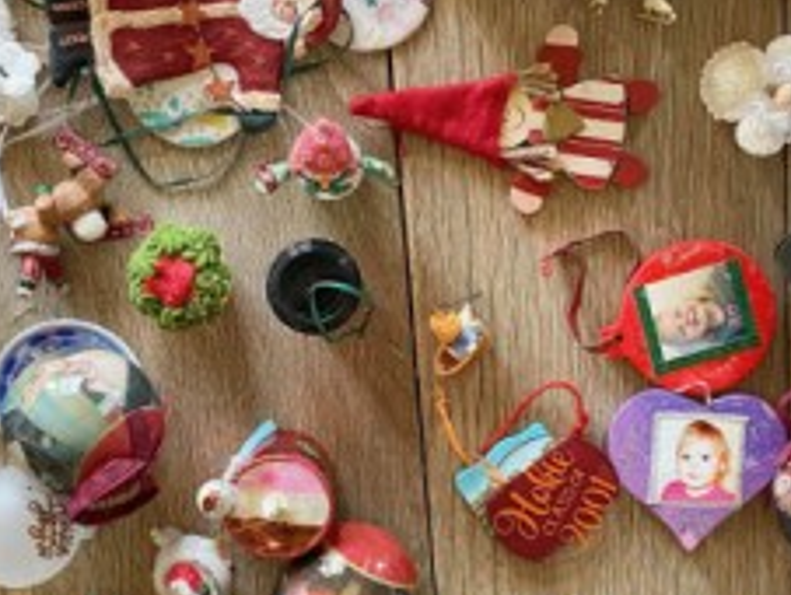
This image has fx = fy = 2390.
Prompt: What would you say the width of the elf ornament @ (530, 120) is? (in inches) Tell me briefly.
Response: The elf ornament @ (530, 120): about 3.3 in.

Prompt: how wide would u say the ceramic ornament @ (694, 456) is
(in inches) Tell me briefly.
Response: Around 3.0 in across.

Prompt: The elf ornament @ (530, 120) length? (in inches) Tell me briefly.
Response: Somewhere around 5.2 in.

